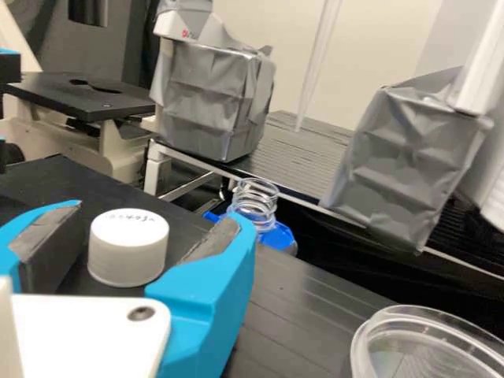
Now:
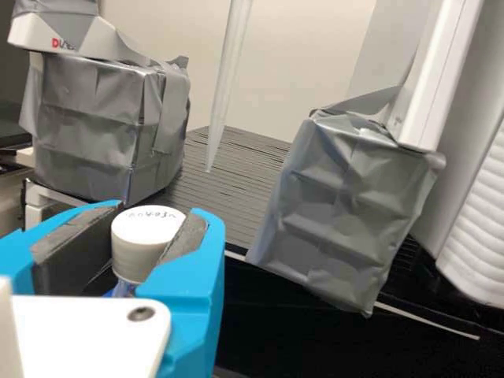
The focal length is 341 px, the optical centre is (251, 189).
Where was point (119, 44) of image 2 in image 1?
[224, 35]
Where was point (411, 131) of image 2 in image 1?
[465, 98]
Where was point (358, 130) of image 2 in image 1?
[422, 98]
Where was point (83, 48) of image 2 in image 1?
[201, 38]
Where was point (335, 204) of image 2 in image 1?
[398, 158]
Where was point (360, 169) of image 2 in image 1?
[421, 129]
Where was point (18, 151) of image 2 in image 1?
[143, 118]
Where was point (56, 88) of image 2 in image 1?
[181, 68]
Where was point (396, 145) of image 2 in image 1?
[452, 110]
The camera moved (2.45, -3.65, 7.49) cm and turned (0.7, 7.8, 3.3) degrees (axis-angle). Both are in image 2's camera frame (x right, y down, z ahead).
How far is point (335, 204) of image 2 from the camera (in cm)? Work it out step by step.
Match in image 1: (398, 158)
Lens distortion: small
Corrected for the turn = (398, 158) rotated by (-0.7, -7.8, -3.3) degrees = (344, 157)
Parallax in y = 157 - 204 = -47 px
Pixels from centre = 157 - 189 = -32 px
Depth = (focal length · move down - pixels from centre · move ahead) / parallax = (341 · (-3.65) - (-32) · 7.49) / (-47) = (-1244.65 - (-239.68)) / (-47) = -1004.97 / (-47) = 21.4 cm
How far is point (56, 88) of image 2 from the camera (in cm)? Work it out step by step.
Match in image 1: (181, 68)
Lens distortion: small
Corrected for the turn = (181, 68) rotated by (-0.7, -7.8, -3.3) degrees = (124, 74)
Parallax in x = 124 - 56 = 68 px
Pixels from centre = 124 - 251 = -127 px
Depth = (focal length · move right - pixels from centre · move ahead) / parallax = (341 · 2.45 - (-127) · 7.49) / 68 = (835.45 - (-951.23)) / 68 = 1786.68 / 68 = 26.3 cm
